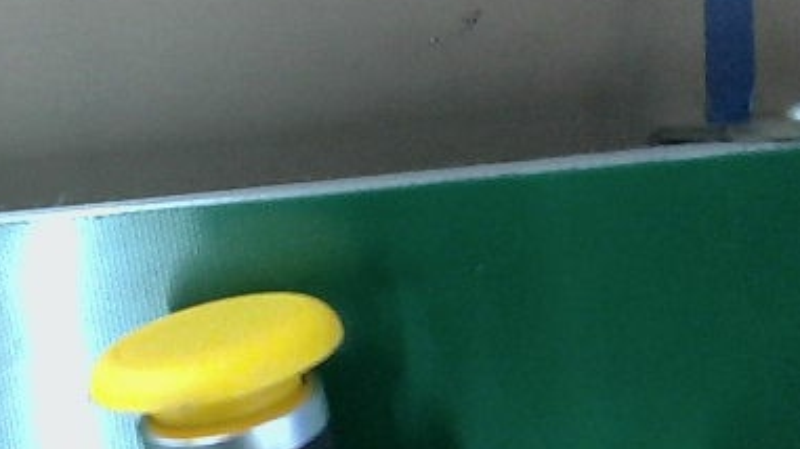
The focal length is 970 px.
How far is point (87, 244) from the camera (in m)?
0.17
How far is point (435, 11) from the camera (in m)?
0.22
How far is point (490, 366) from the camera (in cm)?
16.1
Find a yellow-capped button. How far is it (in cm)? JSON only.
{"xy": [215, 368], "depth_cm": 14.0}
